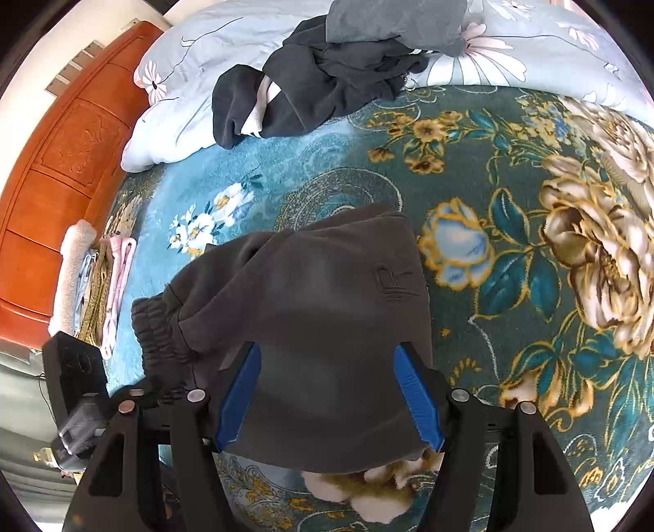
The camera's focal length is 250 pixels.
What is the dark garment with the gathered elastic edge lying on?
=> A floral bedspread
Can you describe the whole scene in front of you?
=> A bed with a carved headboard is covered by a blue and green floral spread, with a folded dark garment lying in the middle. More dark and grey clothing is heaped on pale blue floral fabric at the far side, and several folded cloths hang or rest by the headboard. Two black gripper arms with blue pads reach in from the bottom.
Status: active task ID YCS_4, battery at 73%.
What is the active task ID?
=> YCS_4
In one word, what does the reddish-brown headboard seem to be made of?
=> Wood
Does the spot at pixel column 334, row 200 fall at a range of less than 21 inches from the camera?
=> yes
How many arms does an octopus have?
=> Eight
